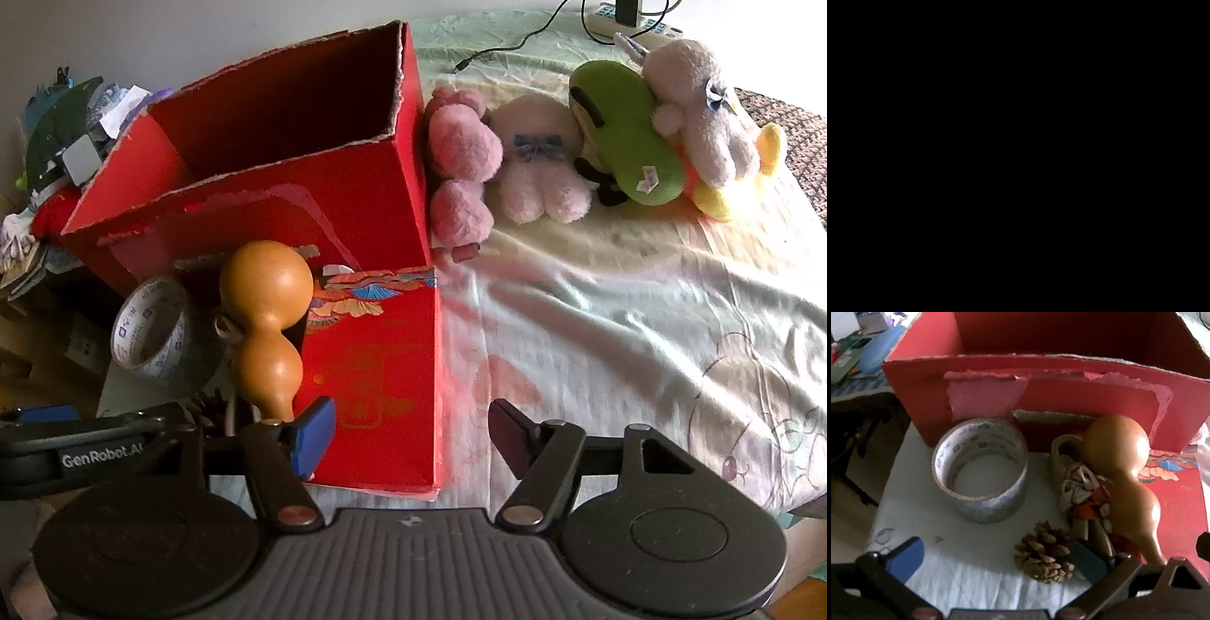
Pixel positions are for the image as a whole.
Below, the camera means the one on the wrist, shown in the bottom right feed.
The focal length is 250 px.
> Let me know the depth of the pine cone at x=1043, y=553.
0.180 meters
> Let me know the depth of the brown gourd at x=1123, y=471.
0.178 meters
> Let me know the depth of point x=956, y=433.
0.218 meters
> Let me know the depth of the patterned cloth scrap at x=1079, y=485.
0.195 meters
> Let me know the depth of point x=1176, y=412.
0.187 meters
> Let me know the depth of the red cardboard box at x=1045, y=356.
0.167 meters
